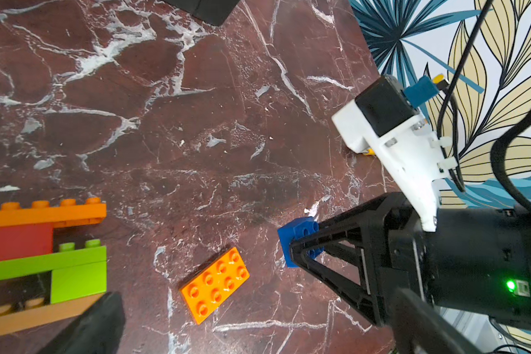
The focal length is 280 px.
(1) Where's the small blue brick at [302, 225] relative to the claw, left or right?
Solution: Right, I think.
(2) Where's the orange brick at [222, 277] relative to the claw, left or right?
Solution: Left, I think.
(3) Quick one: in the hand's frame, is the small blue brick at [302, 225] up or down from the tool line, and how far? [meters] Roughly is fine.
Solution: You'd move 0.08 m down.
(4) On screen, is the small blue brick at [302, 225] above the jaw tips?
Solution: Yes.
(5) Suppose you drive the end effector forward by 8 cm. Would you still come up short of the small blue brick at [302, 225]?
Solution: Yes.
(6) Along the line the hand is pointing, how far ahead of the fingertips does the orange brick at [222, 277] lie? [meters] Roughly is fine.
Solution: Something like 0.12 m.
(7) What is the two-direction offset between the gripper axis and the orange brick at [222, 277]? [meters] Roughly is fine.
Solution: It's 0.03 m left and 0.14 m down.
